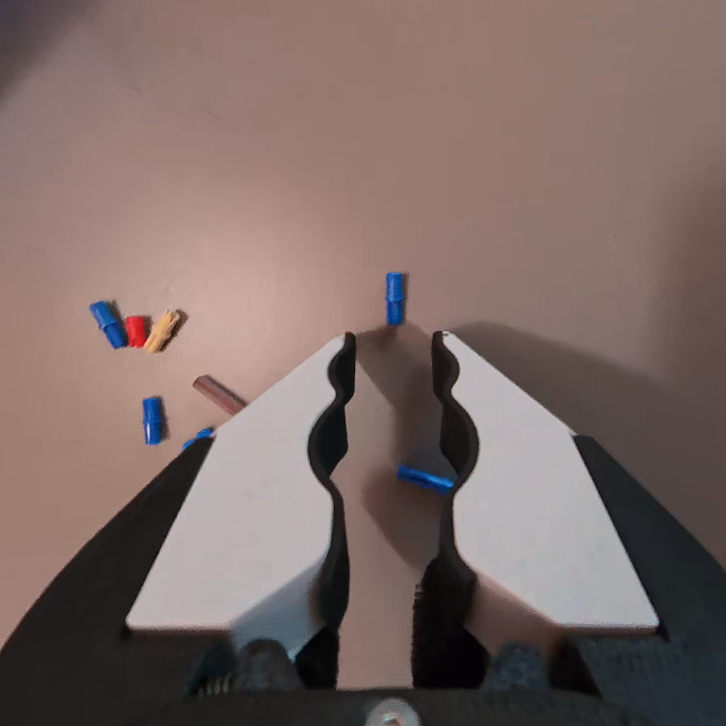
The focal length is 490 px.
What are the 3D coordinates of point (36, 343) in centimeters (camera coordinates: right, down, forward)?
(-11.1, -0.6, 17.9)

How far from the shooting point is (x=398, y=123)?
14.9 centimetres

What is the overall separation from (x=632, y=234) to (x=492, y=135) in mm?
50

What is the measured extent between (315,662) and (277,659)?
14.5 centimetres

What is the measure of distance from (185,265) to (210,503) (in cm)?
10.6

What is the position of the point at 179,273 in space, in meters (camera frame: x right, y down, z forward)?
(-0.058, -0.028, 0.167)

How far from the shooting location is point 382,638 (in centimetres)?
17.6

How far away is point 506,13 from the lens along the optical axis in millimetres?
139

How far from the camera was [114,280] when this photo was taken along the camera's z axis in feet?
0.561

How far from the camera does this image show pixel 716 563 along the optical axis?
0.065 meters

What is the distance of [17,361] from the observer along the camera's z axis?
18.1cm

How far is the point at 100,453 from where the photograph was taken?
18.2cm

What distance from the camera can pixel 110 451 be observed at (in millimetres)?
181

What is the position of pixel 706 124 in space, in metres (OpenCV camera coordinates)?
(0.096, -0.066, 0.134)

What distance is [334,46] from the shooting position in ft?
0.487
